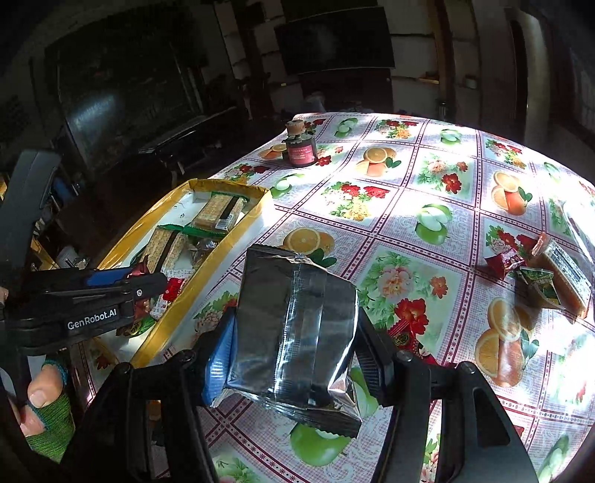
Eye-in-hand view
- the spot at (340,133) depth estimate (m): 0.477
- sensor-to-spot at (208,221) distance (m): 0.263
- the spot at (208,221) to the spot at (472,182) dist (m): 0.388
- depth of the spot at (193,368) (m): 0.071
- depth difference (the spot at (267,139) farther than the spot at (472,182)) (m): 1.385
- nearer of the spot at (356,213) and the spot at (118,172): spot at (356,213)
